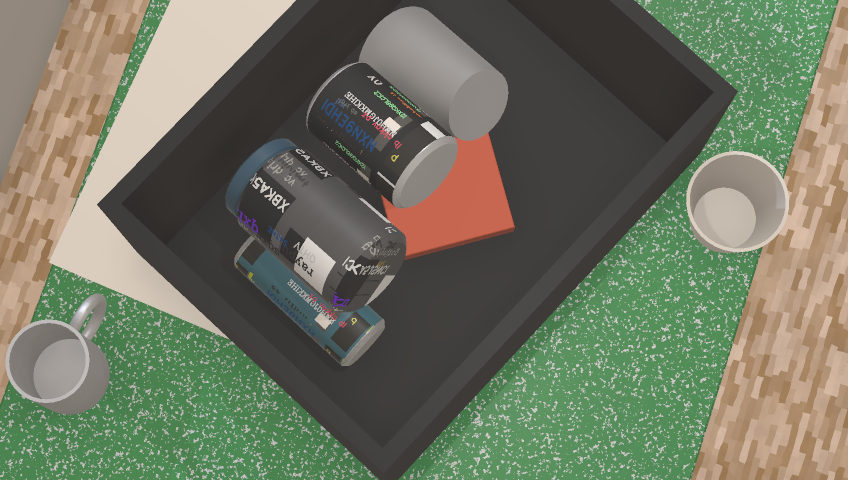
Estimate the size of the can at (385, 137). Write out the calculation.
Real size ~ 12.7 cm
Opposite edges: (323, 83), (439, 185)
Size in pixels = sqrt((439 - 323)**2 + (185 - 83)**2) = 154 px
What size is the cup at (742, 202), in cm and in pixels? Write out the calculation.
Real size ~ 8.6 cm
Opposite edges: (686, 202), (788, 202)
Size in pixels = 788 - 686 = 102 px
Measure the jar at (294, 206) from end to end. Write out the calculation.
Real size ~ 15.5 cm
Opposite edges: (244, 161), (385, 286)
Size in pixels = sqrt((385 - 244)**2 + (286 - 161)**2) = 188 px
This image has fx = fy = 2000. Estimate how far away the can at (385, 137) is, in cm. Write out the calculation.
Distance from the camera = focal length * real size / size in pixels = 2000 * 12.7 / 154 = 164.9 cm
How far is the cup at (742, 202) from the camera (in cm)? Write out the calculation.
Distance from the camera = focal length * real size / size in pixels = 2000 * 8.6 / 102 = 168.6 cm
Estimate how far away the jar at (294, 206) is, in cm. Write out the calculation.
Distance from the camera = focal length * real size / size in pixels = 2000 * 15.5 / 188 = 164.9 cm
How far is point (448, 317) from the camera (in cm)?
173.4
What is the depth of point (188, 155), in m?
1.586
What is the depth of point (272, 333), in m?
1.732
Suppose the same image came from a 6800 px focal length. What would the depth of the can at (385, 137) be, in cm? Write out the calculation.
Distance from the camera = focal length * real size / size in pixels = 6800 * 12.7 / 154 = 560.8 cm
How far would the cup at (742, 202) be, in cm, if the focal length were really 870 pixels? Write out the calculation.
Distance from the camera = focal length * real size / size in pixels = 870 * 8.6 / 102 = 73.4 cm
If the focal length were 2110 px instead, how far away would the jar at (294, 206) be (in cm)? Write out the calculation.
Distance from the camera = focal length * real size / size in pixels = 2110 * 15.5 / 188 = 174.0 cm
